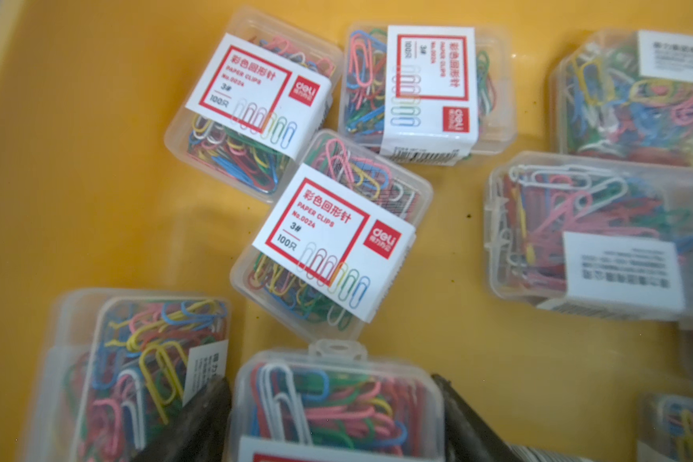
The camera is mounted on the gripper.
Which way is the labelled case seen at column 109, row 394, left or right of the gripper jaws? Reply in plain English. Relative to the end effector, the labelled case seen at column 109, row 394 falls on the left.
